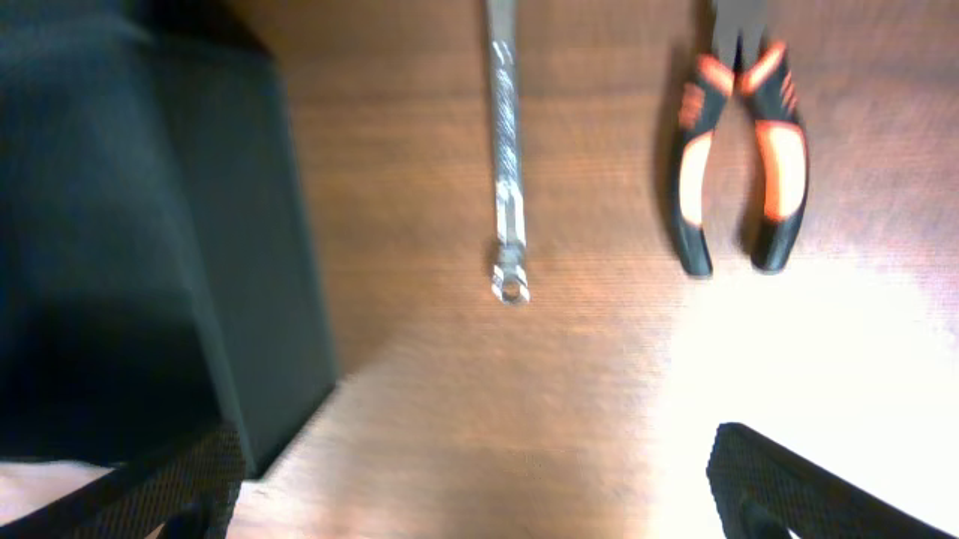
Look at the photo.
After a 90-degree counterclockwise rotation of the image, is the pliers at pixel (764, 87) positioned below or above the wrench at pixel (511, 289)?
Above

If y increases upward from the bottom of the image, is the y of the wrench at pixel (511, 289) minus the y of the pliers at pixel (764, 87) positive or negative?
Negative

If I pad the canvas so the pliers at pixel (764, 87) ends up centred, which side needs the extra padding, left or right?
Right

